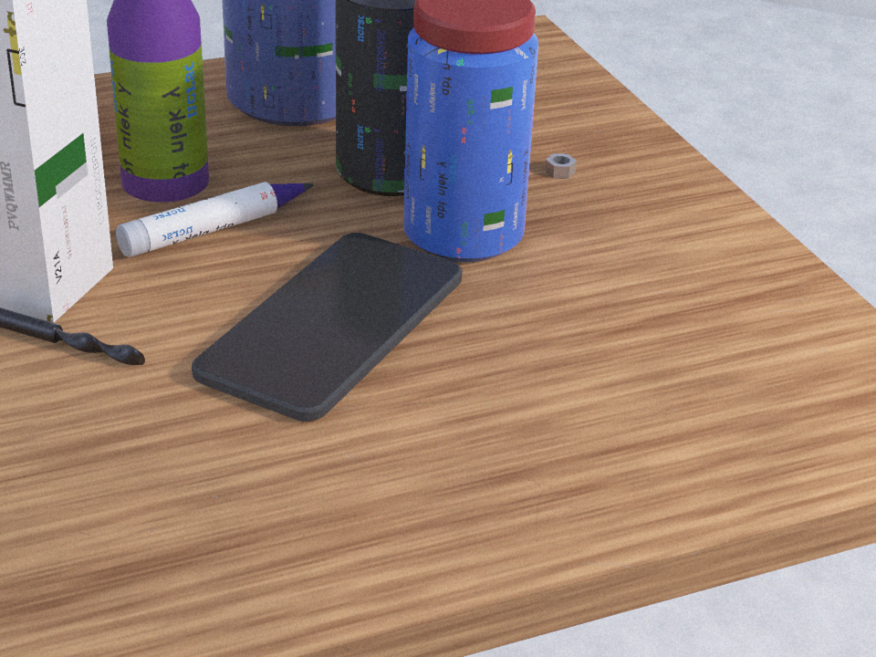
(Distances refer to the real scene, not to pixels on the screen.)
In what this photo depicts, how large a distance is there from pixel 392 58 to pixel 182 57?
0.379 feet

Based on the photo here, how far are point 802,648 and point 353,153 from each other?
3.790 ft

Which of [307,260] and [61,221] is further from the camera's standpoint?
[307,260]

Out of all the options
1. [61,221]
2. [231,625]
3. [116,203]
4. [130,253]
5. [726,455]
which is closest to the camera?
[231,625]

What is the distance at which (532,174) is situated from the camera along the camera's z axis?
36.87 inches

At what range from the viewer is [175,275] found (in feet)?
2.725

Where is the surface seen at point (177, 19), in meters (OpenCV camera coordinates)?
(-0.141, -0.167, 0.841)

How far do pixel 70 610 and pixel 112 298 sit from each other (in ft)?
0.750

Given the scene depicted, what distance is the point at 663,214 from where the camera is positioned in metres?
0.902

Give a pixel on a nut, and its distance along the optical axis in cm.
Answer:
(560, 166), 92.9 cm

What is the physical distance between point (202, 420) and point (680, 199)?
0.339 meters

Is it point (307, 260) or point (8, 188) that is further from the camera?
point (307, 260)

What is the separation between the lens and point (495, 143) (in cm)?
80.7

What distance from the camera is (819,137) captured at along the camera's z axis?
2.937 meters

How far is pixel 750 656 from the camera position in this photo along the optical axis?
71.63 inches

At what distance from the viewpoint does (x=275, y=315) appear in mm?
787

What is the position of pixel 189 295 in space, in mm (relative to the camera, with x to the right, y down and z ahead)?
(-131, -17, 815)

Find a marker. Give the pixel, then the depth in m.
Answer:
(204,216), 0.854 m

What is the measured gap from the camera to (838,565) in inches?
76.95
